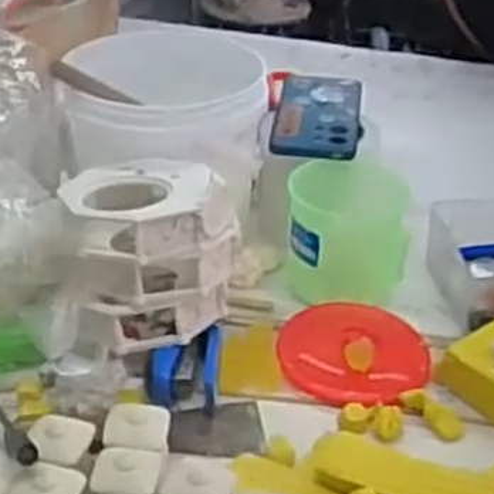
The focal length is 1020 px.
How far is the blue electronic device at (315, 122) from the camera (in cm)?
96.0
